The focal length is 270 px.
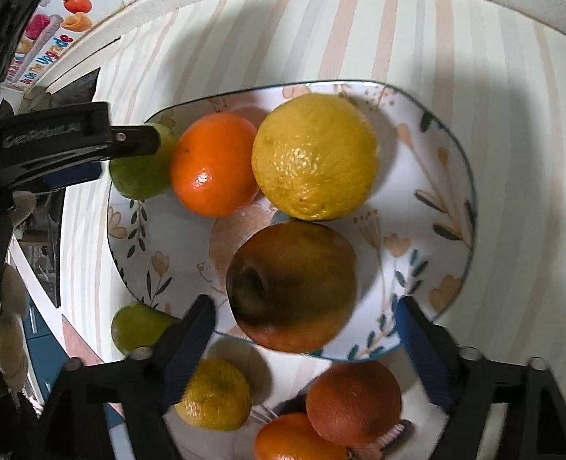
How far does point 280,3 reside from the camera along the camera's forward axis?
18.4 centimetres

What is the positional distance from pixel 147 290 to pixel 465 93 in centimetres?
27.9

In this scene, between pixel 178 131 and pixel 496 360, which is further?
pixel 178 131

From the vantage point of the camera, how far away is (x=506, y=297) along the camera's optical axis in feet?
0.396

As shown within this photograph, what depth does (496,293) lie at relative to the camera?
0.124m

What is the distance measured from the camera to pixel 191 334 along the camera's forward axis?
0.285 feet

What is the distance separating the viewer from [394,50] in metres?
0.149

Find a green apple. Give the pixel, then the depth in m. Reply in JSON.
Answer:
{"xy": [141, 175], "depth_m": 0.163}

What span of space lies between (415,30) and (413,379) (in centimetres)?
25.0

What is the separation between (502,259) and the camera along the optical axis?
0.123 metres

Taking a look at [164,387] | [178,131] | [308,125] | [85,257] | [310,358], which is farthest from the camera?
[85,257]

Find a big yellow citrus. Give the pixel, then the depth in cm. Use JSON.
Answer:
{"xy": [314, 155], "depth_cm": 10.3}

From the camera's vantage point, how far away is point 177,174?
0.473 feet

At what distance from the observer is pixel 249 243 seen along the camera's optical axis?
12.2 cm

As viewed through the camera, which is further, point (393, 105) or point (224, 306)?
point (224, 306)

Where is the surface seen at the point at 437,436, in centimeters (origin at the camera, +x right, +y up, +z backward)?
(11.0, -15.5, -12.9)

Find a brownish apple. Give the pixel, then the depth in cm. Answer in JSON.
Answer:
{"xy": [292, 283], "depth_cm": 10.3}

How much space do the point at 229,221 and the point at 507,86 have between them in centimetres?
22.5

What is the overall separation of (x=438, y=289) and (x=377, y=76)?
0.141m

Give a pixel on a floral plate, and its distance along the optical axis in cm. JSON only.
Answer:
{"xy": [444, 210], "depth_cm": 12.2}

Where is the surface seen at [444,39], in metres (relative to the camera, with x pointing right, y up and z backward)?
(0.117, 0.143, -0.134)
